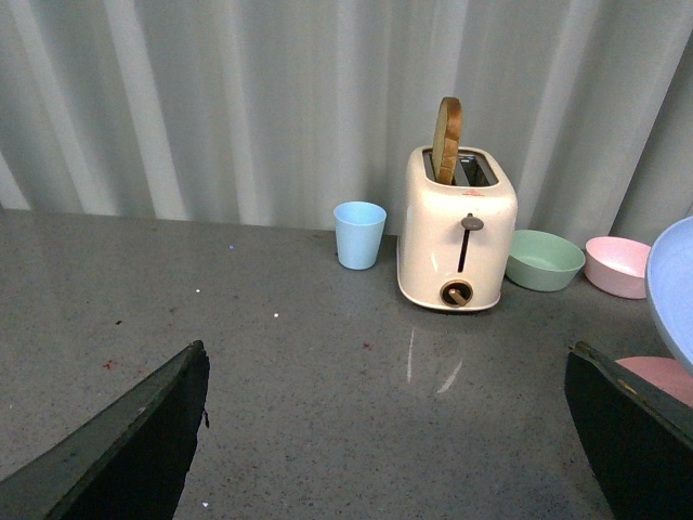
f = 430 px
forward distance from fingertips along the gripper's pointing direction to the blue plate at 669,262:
21.4 centimeters.
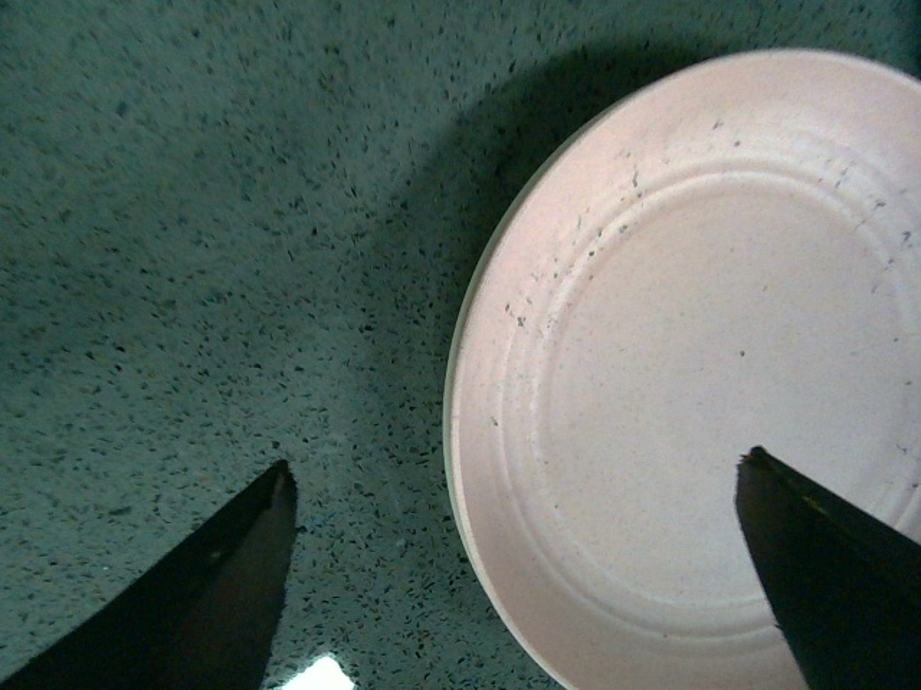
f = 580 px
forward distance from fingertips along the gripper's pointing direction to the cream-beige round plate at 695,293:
10.9 centimeters.
